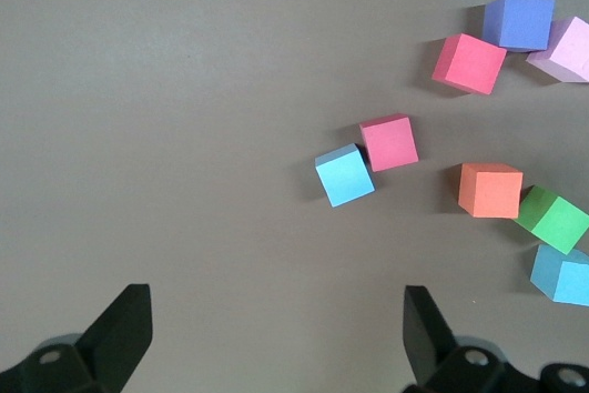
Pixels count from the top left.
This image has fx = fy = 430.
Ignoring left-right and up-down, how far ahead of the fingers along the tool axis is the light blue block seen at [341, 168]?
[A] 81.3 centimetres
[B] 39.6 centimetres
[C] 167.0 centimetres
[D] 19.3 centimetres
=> B
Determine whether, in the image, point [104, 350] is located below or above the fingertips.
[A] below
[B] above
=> A
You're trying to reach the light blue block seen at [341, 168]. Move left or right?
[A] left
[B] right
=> B
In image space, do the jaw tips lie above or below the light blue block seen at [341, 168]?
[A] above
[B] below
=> B
